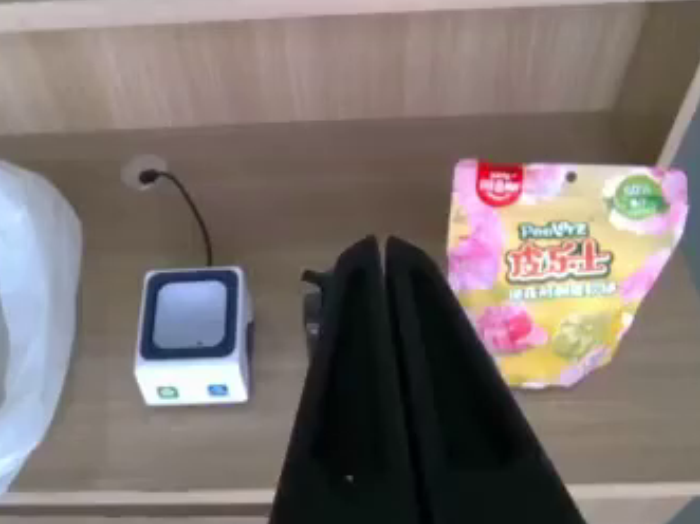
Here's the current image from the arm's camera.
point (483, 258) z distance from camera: 0.56m
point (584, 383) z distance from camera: 0.63m
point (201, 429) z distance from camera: 0.60m
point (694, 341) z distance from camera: 0.67m
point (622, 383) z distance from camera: 0.63m
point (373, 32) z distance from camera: 0.75m
